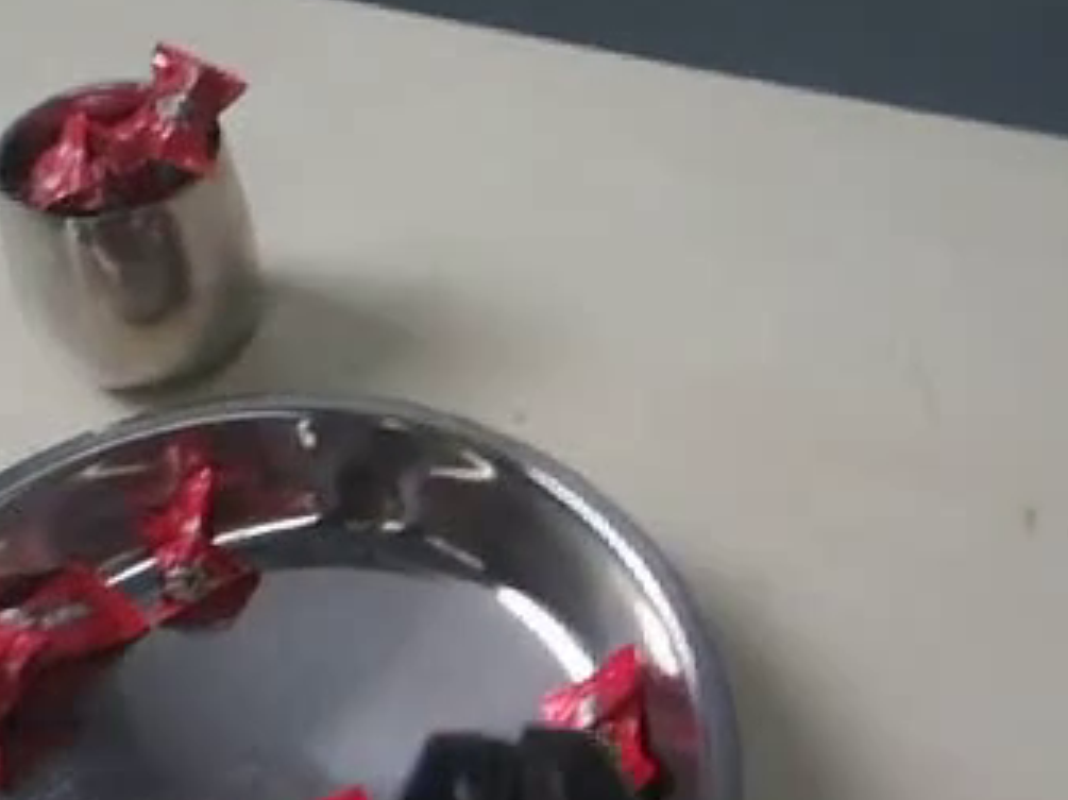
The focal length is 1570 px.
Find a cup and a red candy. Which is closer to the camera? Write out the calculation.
Cup: pixel (145, 291), depth ≈ 45.7 cm
Red candy: pixel (607, 705), depth ≈ 39.5 cm
Depths: 39.5 < 45.7
Closer to the camera: red candy
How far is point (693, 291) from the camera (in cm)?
52.0
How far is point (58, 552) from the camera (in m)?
0.429
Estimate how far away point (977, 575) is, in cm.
43.8
